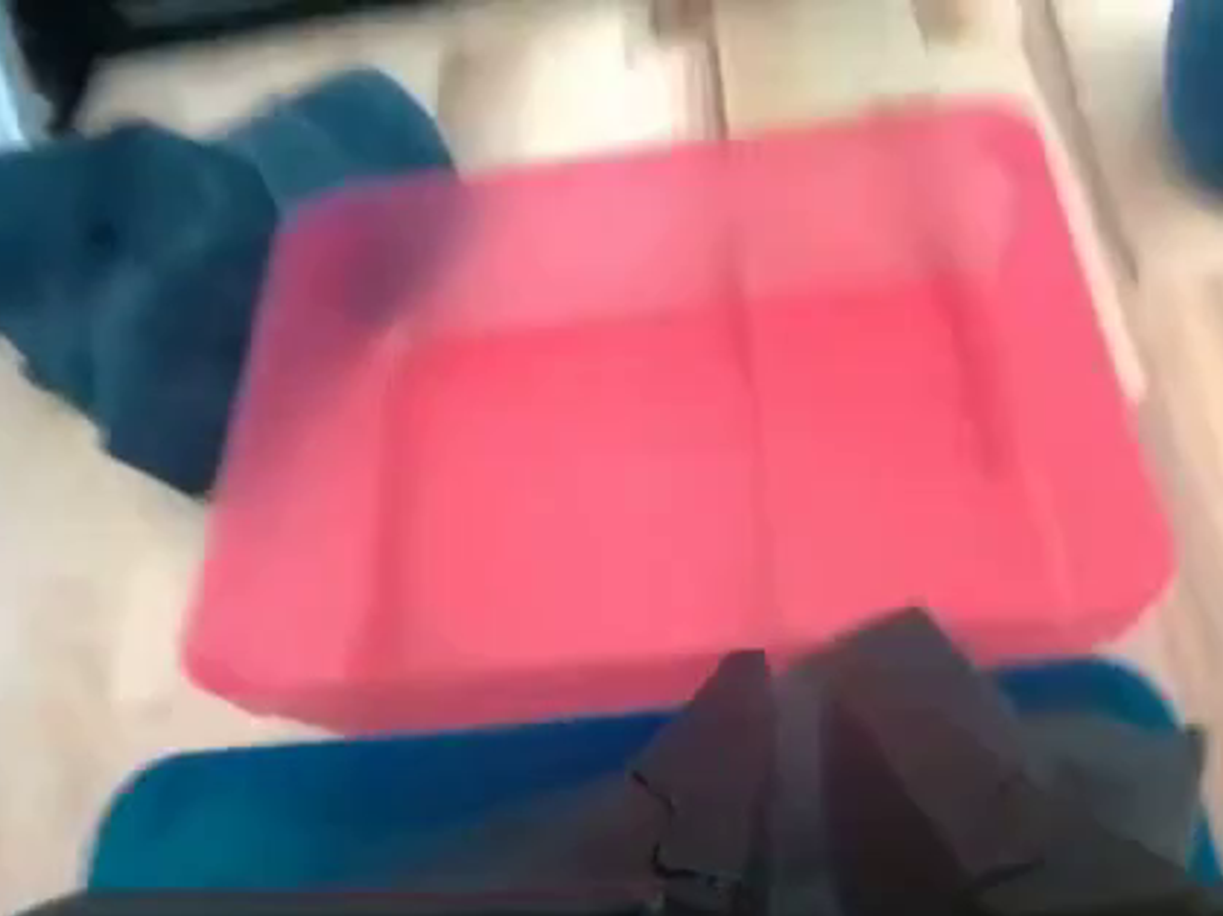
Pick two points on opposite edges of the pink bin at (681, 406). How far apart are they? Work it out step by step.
True size ≈ 25.1 cm
Opposite edges: (223, 483), (1108, 364)
Size in the image = √((1108 − 223)² + (483 − 364)²) = 893 px
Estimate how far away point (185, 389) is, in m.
0.337
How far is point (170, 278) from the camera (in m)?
0.334
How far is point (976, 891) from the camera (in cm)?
6.2
